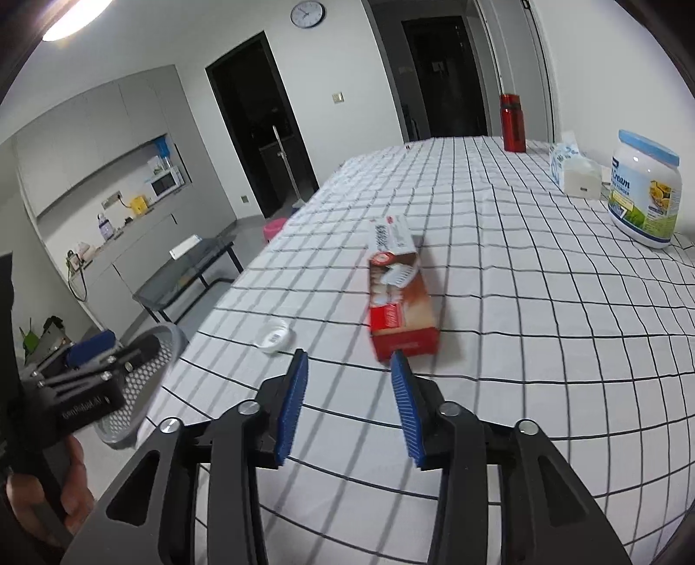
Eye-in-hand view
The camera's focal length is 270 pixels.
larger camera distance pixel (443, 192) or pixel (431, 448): pixel (443, 192)
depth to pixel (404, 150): 81.9 centimeters
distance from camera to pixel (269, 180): 288.0 centimeters
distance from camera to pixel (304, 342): 26.2 centimeters
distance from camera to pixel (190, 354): 29.5 centimeters
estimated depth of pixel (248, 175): 261.9 centimeters
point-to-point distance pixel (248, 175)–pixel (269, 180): 32.1 centimeters
